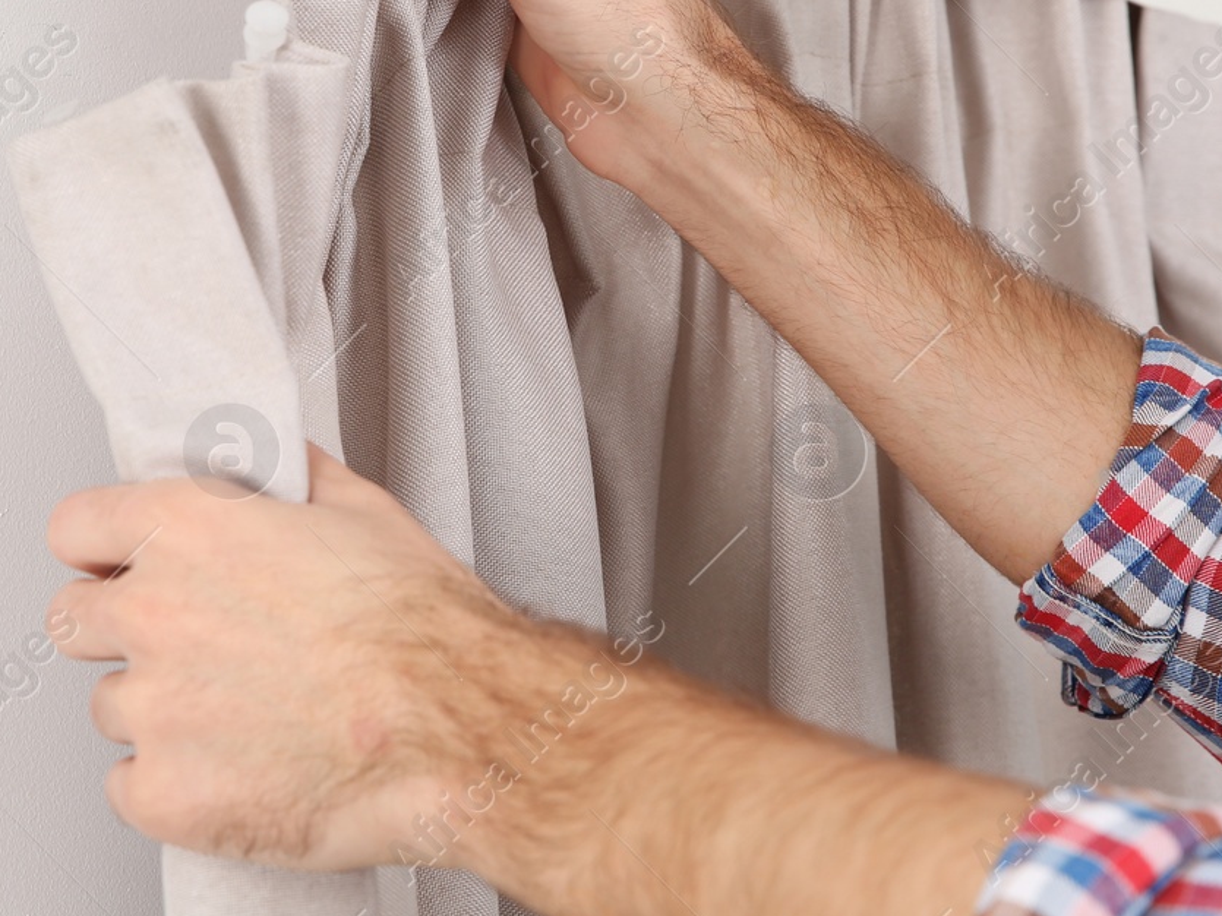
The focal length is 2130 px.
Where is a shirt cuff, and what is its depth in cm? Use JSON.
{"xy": [1146, 530], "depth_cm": 79.5}
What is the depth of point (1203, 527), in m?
0.800
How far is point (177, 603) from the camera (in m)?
0.595
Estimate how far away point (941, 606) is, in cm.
85.7
